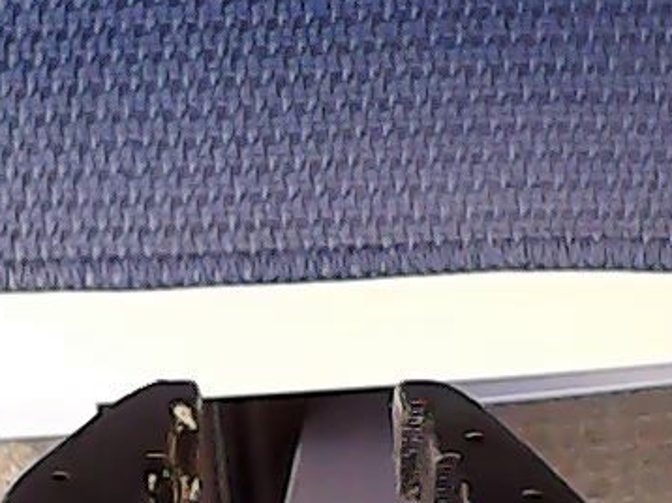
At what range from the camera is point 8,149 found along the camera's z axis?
276 millimetres

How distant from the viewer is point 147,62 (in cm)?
27.4

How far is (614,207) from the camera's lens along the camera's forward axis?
0.912 ft

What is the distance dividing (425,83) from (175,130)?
57mm

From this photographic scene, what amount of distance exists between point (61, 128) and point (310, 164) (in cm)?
5.7

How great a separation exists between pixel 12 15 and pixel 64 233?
5.1cm

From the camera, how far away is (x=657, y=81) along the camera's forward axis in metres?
0.273

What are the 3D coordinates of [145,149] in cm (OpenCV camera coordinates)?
(-4.3, -2.3, 27.6)

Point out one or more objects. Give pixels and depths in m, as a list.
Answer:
- navy woven-patterned mat (244, 96): 0.274 m

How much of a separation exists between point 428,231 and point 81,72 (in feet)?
0.282

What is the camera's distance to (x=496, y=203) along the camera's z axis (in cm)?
27.7

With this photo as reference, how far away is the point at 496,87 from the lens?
0.897 feet

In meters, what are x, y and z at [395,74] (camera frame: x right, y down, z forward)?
(0.013, -0.039, 0.273)

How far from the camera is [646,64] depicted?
272mm

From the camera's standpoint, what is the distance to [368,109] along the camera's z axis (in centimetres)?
27.4
